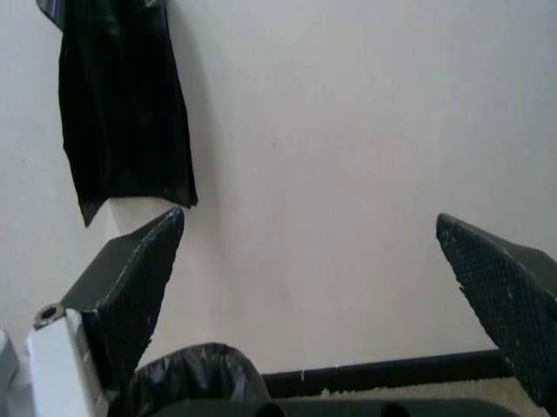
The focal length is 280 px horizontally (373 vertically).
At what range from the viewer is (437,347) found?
0.574 m

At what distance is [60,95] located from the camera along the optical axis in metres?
0.412

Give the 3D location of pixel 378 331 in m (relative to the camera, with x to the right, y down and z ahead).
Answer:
(0.213, 0.191, 0.579)

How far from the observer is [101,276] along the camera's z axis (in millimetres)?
82

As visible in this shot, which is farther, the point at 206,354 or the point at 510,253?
the point at 206,354

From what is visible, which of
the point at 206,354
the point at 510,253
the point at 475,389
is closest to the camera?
the point at 510,253

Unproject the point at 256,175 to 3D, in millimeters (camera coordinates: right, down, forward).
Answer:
(-35, -45, 520)

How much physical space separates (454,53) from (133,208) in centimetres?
60.4

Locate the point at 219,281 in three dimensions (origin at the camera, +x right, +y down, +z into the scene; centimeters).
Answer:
(-11.6, 11.5, 58.6)

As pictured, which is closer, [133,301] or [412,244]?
[133,301]

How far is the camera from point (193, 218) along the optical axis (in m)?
0.557

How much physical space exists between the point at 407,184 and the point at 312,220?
0.575ft

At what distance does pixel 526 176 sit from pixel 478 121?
4.55 inches

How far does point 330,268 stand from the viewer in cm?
55.4

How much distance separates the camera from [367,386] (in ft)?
2.004

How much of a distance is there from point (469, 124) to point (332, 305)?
34.3 centimetres

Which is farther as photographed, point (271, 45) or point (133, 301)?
point (271, 45)

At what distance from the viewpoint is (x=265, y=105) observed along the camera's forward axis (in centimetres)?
48.2

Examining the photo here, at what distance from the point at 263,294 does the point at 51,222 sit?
1.486 feet

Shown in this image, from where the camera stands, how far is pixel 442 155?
0.475 meters

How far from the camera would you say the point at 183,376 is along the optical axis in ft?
1.292

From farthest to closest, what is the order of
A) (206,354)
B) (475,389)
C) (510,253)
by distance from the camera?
(475,389) → (206,354) → (510,253)

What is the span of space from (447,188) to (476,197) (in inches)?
2.04
